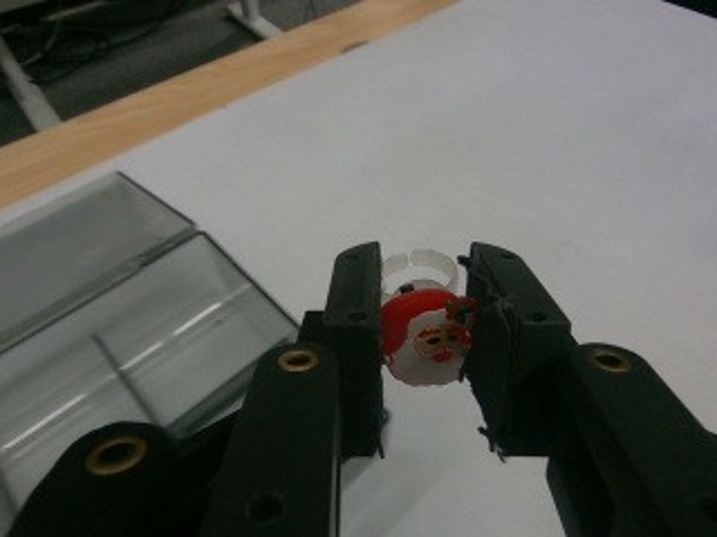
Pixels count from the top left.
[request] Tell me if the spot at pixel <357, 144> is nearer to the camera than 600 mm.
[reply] yes
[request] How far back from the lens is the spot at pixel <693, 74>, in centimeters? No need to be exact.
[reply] 37 cm
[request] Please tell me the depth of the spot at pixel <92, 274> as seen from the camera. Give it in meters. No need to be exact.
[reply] 0.27 m
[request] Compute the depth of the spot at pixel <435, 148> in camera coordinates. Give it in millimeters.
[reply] 325 mm
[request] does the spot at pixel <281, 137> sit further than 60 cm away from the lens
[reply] no
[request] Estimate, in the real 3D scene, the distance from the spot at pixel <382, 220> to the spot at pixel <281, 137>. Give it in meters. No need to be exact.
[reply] 0.10 m
